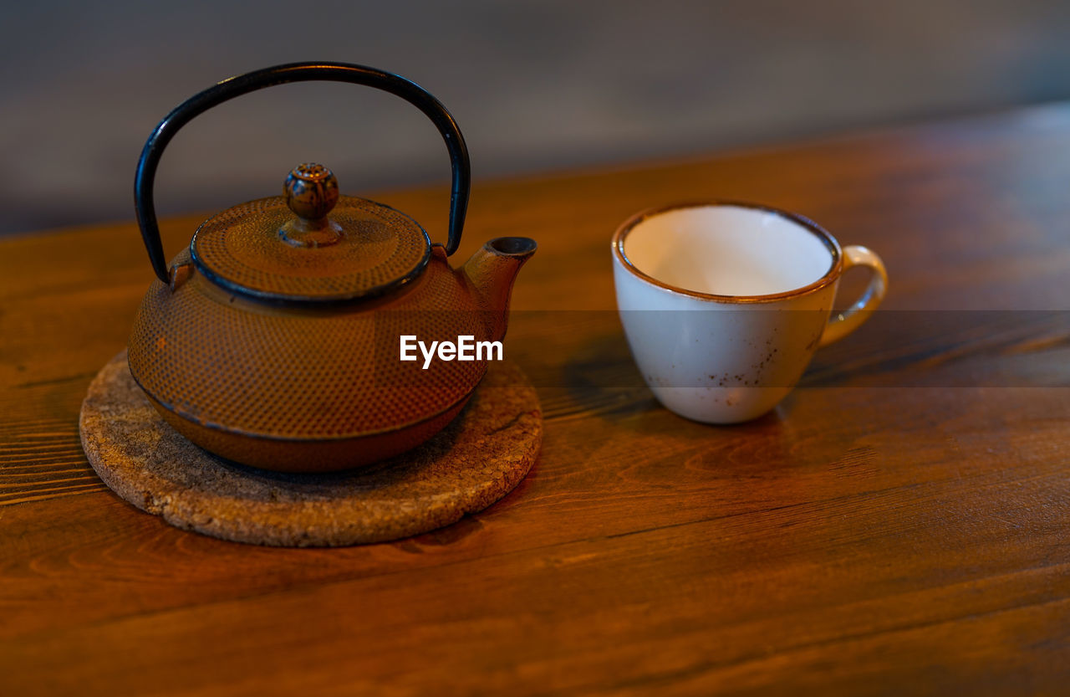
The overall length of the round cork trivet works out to seventeen centimetres.
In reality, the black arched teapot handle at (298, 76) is twelve centimetres wide.
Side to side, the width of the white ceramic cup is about twelve centimetres.
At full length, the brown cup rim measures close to ten centimetres.
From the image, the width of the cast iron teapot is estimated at sixteen centimetres.
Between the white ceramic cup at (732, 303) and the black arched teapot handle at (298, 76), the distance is nineteen centimetres.
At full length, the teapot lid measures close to nine centimetres.
